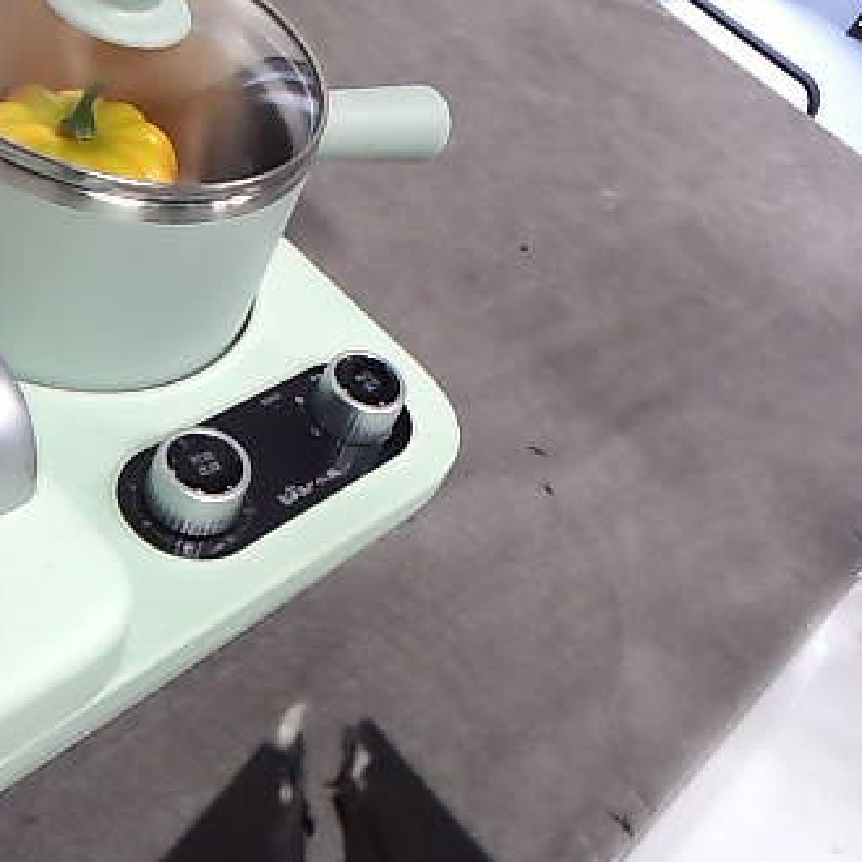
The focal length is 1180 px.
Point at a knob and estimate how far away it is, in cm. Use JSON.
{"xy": [197, 471], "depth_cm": 39.0}
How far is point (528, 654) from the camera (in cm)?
48.9
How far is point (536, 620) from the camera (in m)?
0.501
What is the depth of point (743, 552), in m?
0.571
